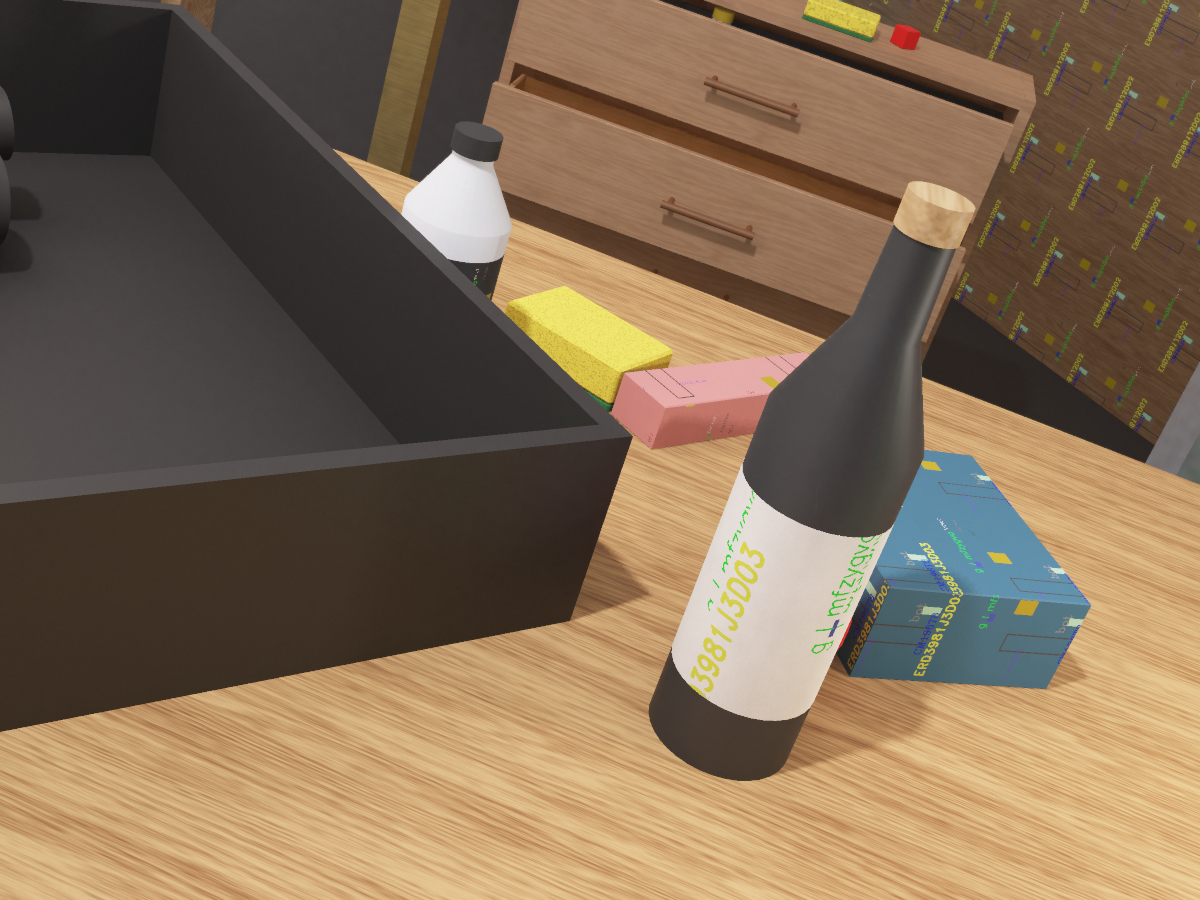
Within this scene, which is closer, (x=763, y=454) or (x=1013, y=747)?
(x=763, y=454)

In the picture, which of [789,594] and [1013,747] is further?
[1013,747]

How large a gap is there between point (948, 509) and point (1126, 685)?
0.156m

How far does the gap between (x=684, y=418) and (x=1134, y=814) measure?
376mm

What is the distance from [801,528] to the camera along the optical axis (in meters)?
0.698

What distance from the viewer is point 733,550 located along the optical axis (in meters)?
0.725

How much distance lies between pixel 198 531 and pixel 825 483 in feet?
0.893

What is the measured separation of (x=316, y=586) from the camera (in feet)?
2.361

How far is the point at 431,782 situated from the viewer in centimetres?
70.9

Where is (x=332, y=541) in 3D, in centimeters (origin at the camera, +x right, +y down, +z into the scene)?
(-12.2, 4.2, 70.9)

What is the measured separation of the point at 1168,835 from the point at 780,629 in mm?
275

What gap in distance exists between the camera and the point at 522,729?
0.758 meters

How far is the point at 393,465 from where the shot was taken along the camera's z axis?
27.72 inches

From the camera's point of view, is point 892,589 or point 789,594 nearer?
point 789,594

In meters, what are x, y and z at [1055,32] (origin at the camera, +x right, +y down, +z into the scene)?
(1.052, -0.964, 3.592)

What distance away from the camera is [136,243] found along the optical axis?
1.075 meters

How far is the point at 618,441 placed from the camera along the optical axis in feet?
2.572
